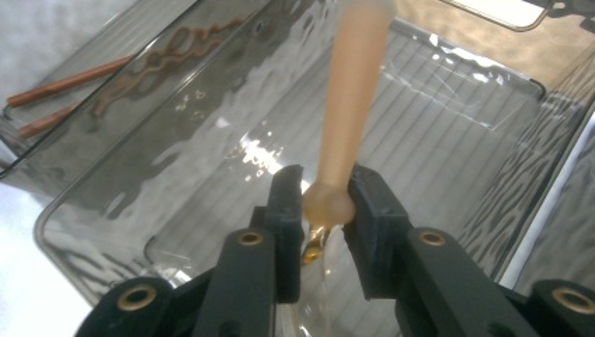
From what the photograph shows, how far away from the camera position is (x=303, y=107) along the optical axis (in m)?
0.222

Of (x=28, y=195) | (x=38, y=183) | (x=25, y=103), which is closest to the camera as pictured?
(x=38, y=183)

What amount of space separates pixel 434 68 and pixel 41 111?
31.0 cm

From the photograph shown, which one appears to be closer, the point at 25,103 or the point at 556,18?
the point at 556,18

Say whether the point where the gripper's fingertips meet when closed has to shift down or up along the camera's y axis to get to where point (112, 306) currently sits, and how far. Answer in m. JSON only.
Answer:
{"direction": "down", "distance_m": 0.018}

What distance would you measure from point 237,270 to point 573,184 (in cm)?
20.8

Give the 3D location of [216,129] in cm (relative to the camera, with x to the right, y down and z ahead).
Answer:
(-4.9, -2.4, 18.8)

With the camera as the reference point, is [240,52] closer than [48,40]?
Yes

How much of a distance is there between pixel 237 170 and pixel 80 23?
0.659ft

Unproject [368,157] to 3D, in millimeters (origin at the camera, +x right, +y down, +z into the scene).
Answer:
(47, -7, 203)

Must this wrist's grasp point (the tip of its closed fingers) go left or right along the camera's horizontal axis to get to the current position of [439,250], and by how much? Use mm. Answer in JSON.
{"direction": "right", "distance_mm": 22}

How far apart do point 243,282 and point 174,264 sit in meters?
0.152

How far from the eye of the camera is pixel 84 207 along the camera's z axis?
0.453 feet

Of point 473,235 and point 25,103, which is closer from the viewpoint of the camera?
point 473,235

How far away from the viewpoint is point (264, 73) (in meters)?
0.196

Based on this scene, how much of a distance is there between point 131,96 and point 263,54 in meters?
0.078

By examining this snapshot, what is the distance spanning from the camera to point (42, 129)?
0.233 meters

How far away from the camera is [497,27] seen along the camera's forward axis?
20.1cm

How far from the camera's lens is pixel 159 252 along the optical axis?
0.192m

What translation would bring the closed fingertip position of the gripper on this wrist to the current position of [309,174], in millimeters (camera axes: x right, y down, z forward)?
(-1, -2, 90)

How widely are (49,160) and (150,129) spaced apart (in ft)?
0.171

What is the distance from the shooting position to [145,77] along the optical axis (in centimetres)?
16.4

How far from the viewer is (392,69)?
0.228m

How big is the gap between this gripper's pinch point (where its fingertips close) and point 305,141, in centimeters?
10.3

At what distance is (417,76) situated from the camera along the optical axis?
22.3 cm

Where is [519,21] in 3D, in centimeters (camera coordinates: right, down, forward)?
(14.0, -9.2, 19.0)

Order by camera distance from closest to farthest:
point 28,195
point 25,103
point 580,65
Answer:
point 580,65 → point 28,195 → point 25,103
